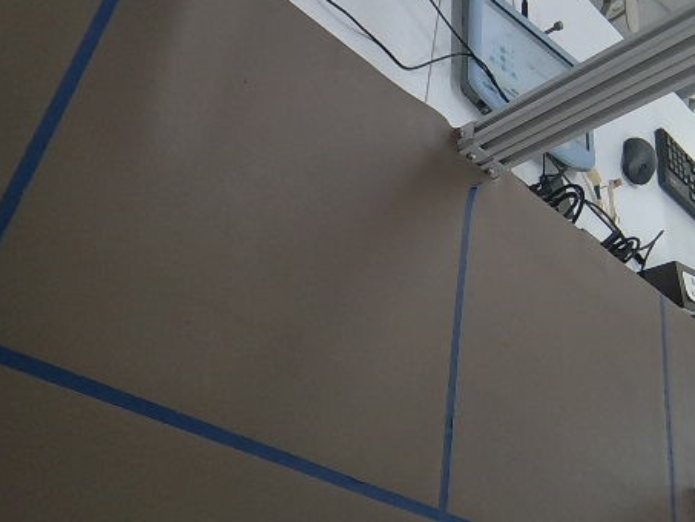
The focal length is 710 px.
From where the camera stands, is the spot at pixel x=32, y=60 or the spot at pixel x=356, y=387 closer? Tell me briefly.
The spot at pixel x=32, y=60.
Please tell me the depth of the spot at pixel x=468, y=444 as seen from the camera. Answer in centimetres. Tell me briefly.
Looks like 64.2 cm.
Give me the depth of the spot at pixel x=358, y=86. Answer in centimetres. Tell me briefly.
Depth: 68.9 cm.
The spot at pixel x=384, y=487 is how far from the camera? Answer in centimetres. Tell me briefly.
Approximately 56.5 cm.
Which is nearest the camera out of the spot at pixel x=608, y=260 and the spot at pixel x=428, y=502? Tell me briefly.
The spot at pixel x=428, y=502, I think.
